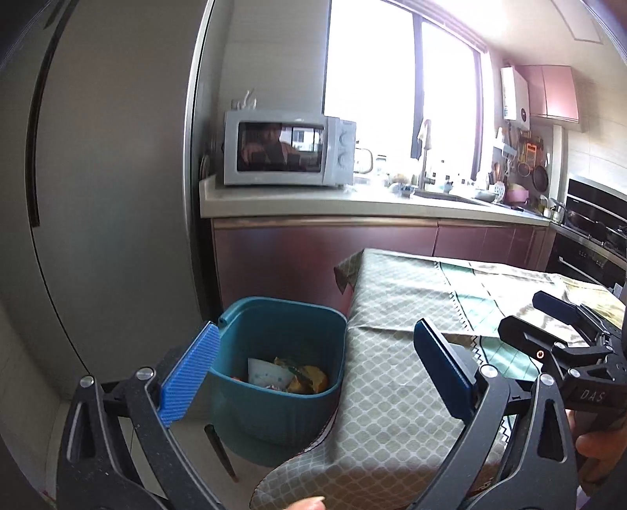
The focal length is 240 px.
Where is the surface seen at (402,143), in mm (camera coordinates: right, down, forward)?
(552, -701, 1370)

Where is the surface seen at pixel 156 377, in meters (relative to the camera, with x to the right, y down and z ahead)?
(-0.054, 0.042, 0.060)

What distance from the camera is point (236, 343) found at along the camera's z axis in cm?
37.6

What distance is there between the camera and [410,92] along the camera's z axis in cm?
125.6

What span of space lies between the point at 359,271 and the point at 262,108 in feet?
3.100

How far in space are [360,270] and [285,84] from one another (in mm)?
1014

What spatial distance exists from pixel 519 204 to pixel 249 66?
220.0 cm

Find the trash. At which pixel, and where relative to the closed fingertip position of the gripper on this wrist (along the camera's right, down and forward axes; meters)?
(288,377), offset (-0.050, 0.189, 0.265)

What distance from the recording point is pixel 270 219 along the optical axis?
0.603m

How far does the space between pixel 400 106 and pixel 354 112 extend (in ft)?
1.138

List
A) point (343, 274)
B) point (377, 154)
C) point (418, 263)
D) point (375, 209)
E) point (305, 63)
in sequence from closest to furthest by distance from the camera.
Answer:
point (418, 263)
point (343, 274)
point (375, 209)
point (305, 63)
point (377, 154)

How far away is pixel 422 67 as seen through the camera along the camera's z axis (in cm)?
119.5

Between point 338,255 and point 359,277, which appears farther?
point 338,255

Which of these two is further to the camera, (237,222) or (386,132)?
(386,132)

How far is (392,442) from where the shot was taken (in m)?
0.142

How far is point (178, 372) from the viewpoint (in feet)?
0.217

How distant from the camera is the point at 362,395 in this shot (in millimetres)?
191

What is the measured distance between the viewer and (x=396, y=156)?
1225mm
